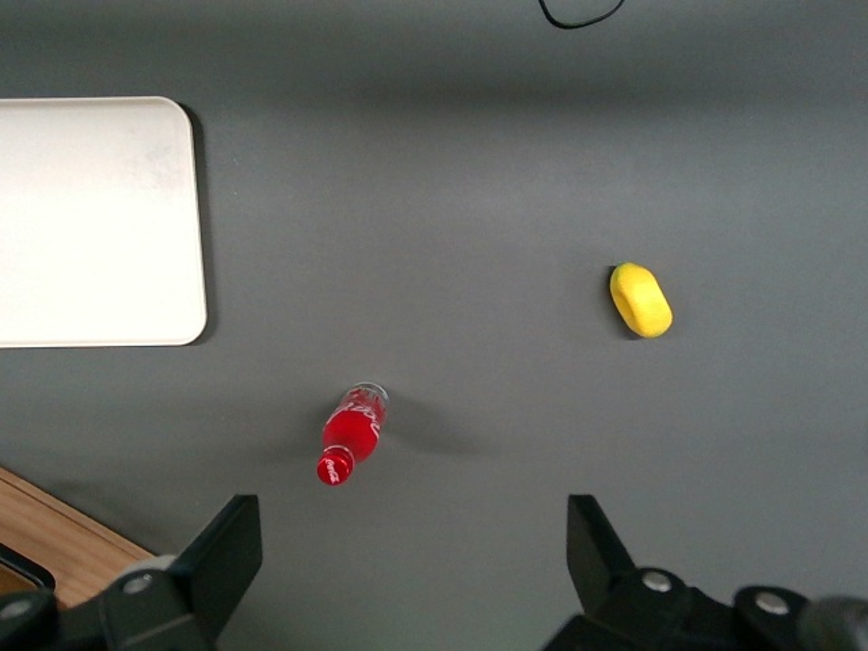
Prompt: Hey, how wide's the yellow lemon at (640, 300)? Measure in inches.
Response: 2.1

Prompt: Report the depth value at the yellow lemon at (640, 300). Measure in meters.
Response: 0.544

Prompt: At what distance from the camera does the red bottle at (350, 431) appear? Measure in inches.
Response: 18.8

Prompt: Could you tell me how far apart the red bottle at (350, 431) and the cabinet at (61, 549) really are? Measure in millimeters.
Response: 381

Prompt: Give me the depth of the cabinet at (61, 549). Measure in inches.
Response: 22.5

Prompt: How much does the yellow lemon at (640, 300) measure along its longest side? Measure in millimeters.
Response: 87

